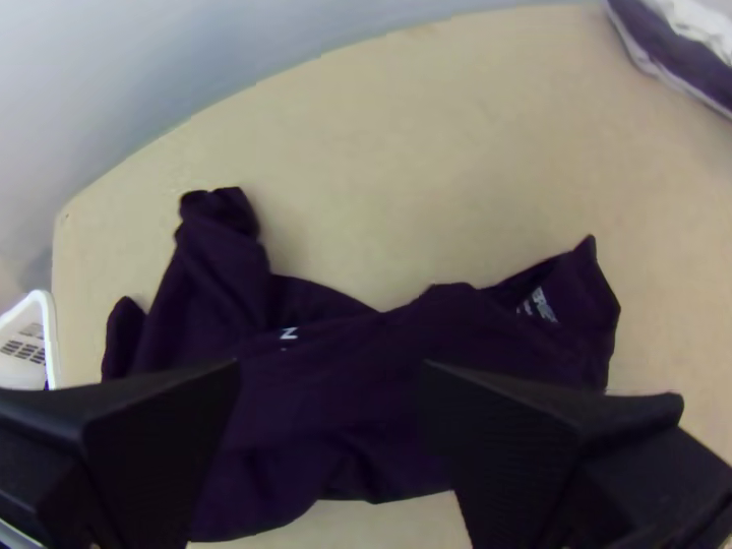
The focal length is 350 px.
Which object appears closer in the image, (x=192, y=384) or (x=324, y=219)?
(x=192, y=384)

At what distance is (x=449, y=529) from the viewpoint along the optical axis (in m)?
0.218

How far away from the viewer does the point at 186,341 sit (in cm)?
24.7

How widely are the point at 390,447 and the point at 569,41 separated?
51.6cm

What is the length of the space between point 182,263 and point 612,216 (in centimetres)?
37.7

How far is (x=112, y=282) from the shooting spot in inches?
12.84

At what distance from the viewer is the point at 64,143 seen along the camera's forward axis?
1.295ft

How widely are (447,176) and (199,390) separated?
0.918ft

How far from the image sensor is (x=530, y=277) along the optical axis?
9.99 inches

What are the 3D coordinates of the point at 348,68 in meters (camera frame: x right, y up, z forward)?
(-0.015, 0.239, 0.358)

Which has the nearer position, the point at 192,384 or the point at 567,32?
the point at 192,384

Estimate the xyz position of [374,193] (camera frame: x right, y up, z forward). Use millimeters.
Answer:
(8, 72, 307)

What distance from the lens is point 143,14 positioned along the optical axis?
0.970 ft

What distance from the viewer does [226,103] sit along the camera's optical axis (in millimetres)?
373

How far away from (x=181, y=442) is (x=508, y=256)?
0.269 meters

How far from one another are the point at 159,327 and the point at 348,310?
15.3 centimetres

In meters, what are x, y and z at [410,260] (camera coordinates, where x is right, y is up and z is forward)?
(0.036, 0.011, 0.286)

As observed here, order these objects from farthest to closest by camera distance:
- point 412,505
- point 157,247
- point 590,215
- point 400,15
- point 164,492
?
1. point 400,15
2. point 157,247
3. point 590,215
4. point 412,505
5. point 164,492

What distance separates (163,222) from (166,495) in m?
0.347

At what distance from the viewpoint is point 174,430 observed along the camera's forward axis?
6.3cm

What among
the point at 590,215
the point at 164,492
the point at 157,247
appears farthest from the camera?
the point at 157,247

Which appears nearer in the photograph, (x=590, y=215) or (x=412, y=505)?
(x=412, y=505)

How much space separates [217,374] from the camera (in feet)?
0.274
